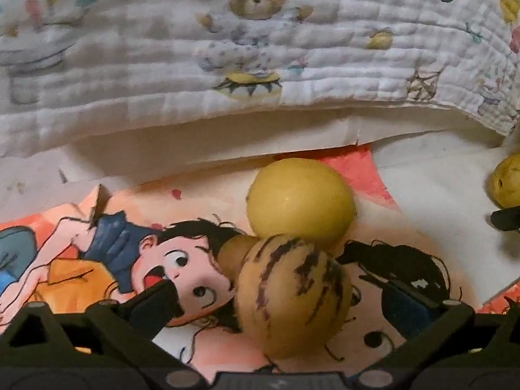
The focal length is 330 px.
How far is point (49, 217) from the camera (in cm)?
19.2
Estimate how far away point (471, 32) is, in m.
0.180
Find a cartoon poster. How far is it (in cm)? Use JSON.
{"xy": [54, 264], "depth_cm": 16.9}
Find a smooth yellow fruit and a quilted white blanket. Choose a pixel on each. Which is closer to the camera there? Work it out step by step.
Smooth yellow fruit: pixel (301, 200), depth: about 16.6 cm
Quilted white blanket: pixel (232, 6), depth: about 13.0 cm
Compare the depths: 13.0 < 16.6
Answer: quilted white blanket
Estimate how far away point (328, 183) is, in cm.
17.4
